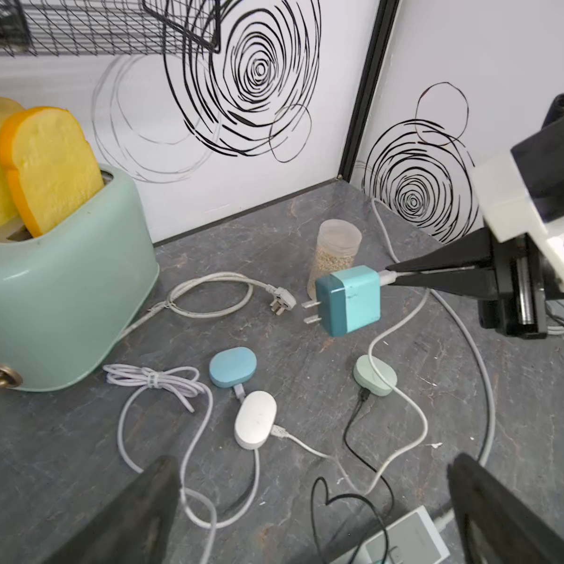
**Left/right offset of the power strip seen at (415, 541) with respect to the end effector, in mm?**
Right by 100 mm

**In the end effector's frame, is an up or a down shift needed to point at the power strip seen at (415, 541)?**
Down

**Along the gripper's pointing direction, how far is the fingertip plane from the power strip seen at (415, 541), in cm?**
10.4 cm

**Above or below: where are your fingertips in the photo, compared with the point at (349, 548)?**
Above

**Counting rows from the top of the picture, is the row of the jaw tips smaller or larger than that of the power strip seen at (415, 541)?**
Smaller

